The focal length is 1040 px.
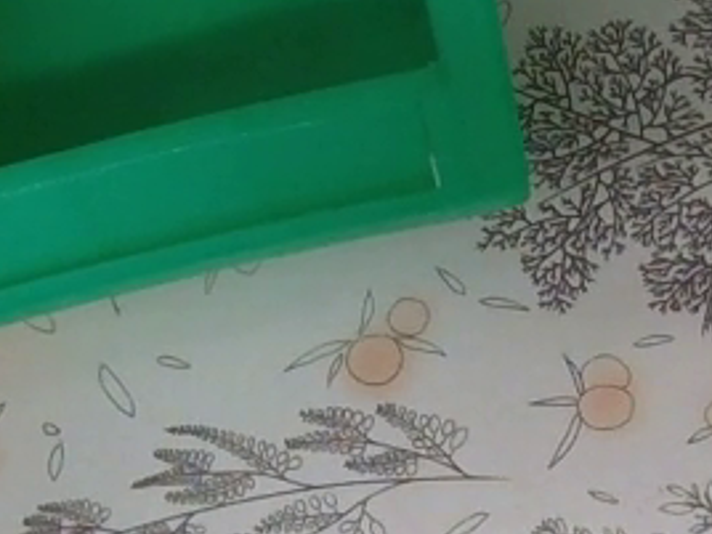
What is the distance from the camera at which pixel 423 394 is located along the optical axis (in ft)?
0.69

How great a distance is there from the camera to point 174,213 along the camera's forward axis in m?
0.19

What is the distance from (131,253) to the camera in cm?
19.1

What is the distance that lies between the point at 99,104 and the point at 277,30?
41 mm

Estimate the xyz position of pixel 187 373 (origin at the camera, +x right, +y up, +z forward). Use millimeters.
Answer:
(-35, -23, 222)

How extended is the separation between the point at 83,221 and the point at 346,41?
2.73 inches

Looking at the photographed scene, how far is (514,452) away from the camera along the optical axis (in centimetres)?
20.4

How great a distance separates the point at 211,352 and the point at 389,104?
0.07 m

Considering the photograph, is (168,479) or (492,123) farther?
(168,479)

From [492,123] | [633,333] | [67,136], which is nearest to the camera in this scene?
[492,123]

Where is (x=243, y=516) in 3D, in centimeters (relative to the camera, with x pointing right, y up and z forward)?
(-2.3, -5.2, 21.4)

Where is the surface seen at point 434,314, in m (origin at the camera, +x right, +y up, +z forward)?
(0.016, -0.010, 0.213)

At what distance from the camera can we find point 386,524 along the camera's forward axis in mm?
207

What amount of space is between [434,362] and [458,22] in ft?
0.24

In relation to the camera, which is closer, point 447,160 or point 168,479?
point 447,160

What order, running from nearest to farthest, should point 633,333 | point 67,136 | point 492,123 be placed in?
point 492,123 < point 633,333 < point 67,136

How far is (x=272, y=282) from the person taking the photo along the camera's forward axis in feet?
0.73

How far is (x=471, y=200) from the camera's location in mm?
183

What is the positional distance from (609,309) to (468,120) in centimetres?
5.5

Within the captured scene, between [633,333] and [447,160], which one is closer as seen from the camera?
[447,160]

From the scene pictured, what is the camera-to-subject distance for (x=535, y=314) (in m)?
0.21

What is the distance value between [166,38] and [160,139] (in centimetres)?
5.8

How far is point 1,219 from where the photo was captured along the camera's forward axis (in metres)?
0.19
